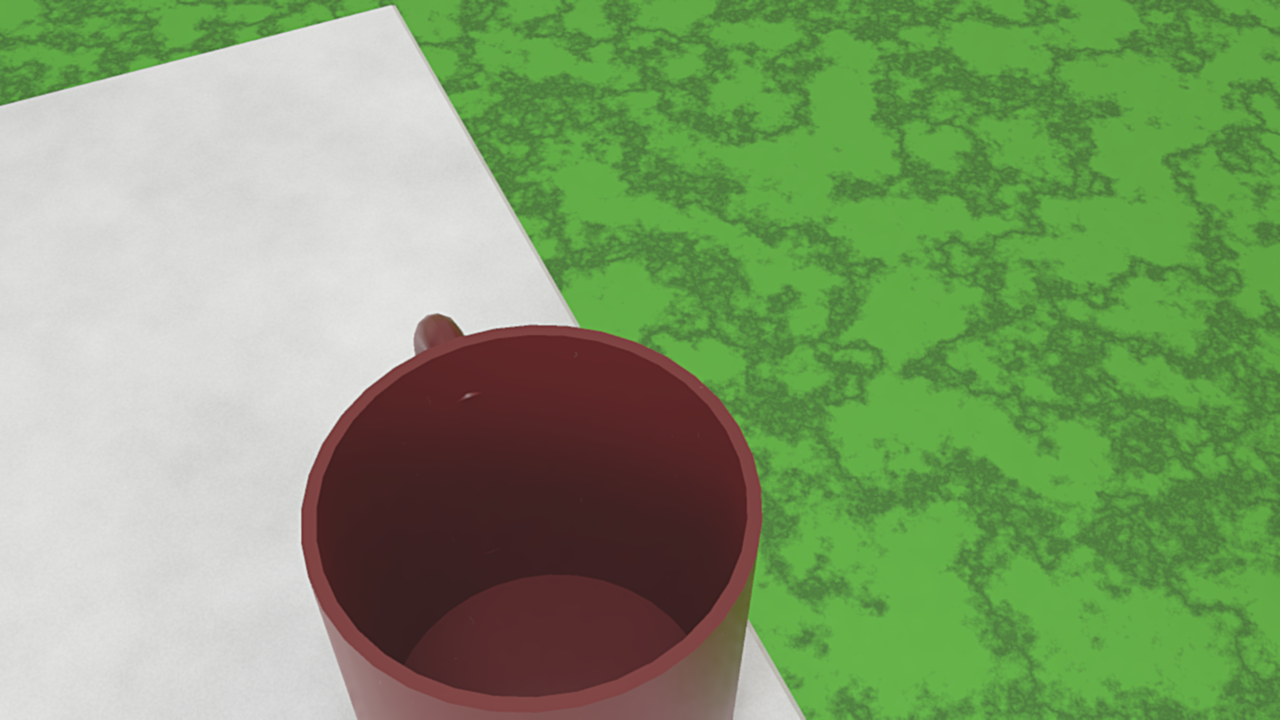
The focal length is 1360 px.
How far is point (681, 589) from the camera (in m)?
0.353
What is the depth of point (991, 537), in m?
1.229
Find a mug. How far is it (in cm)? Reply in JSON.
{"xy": [534, 533], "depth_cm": 36.1}
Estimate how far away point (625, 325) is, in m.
1.384
